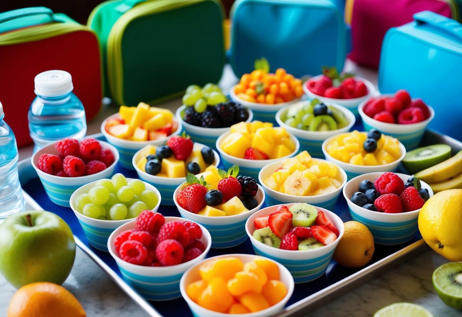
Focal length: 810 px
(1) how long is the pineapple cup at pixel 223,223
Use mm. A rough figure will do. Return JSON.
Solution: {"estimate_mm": 98}
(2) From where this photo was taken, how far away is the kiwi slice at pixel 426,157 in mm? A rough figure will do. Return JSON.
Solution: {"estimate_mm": 939}
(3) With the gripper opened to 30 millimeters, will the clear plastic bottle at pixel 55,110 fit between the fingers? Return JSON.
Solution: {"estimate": false}
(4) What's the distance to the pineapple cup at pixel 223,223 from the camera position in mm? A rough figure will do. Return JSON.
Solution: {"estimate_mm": 817}
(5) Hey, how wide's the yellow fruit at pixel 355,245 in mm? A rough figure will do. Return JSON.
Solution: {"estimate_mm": 45}
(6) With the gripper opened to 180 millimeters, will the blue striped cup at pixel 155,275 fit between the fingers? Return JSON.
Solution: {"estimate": true}
